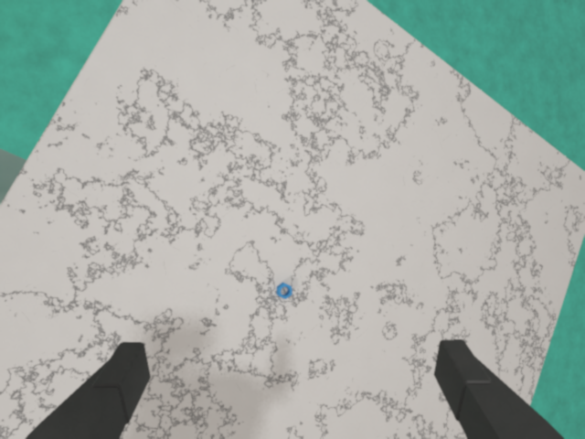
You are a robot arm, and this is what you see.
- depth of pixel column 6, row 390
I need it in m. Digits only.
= 0.323
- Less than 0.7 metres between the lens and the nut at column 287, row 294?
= Yep
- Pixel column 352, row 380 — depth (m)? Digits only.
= 0.439
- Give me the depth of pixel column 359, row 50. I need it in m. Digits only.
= 0.446
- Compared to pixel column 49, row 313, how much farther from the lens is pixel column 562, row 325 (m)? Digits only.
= 1.232
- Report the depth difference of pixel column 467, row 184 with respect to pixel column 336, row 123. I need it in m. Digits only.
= 0.067
